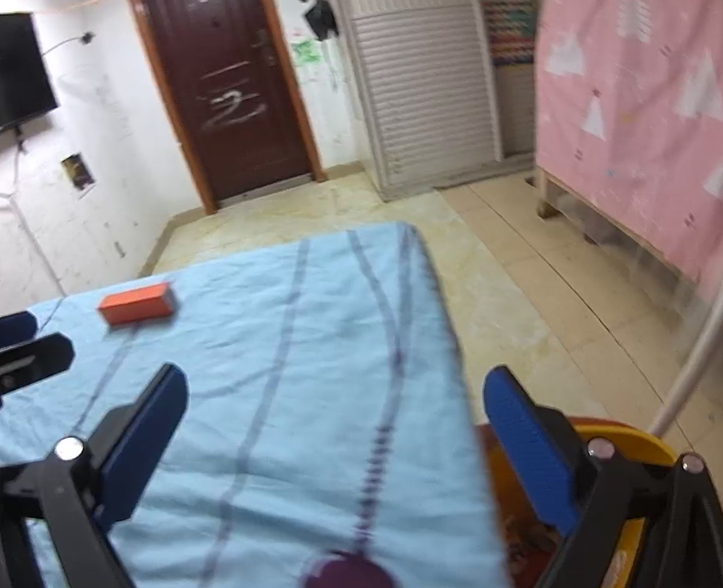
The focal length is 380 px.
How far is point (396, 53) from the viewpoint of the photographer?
1.612 meters

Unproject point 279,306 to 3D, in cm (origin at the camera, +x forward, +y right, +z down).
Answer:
(30.6, -6.7, 1.1)

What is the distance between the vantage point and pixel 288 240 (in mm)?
1995

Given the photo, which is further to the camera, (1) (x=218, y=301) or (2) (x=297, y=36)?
(2) (x=297, y=36)

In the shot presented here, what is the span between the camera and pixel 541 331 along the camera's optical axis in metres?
1.163

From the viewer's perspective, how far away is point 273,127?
2.338 meters

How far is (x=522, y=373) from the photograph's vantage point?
41.79 inches

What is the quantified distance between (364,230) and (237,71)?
2337mm

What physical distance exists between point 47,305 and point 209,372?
36.6cm

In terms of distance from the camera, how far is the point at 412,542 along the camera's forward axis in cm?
14.7

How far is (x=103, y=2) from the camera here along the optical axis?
4.789 ft

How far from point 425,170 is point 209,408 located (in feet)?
6.563

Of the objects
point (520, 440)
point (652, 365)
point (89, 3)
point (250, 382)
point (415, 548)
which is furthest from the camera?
point (89, 3)

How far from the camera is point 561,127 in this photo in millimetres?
1258

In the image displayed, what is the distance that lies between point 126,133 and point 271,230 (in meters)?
1.240

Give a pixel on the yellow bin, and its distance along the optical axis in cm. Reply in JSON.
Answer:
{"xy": [632, 441], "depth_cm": 24.9}

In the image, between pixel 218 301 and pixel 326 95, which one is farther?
pixel 326 95

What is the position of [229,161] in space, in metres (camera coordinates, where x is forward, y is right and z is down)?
(2.406, -0.911, -0.918)
